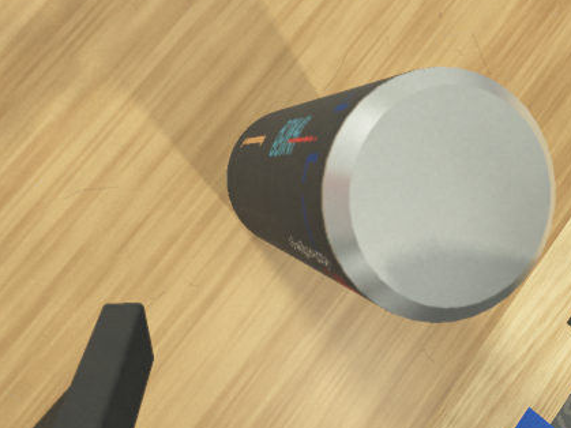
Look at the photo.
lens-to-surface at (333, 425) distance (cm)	27.6
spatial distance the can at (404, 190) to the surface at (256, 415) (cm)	16.3
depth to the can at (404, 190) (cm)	13.2
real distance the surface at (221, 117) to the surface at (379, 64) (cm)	6.7
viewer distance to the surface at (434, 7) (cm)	27.2
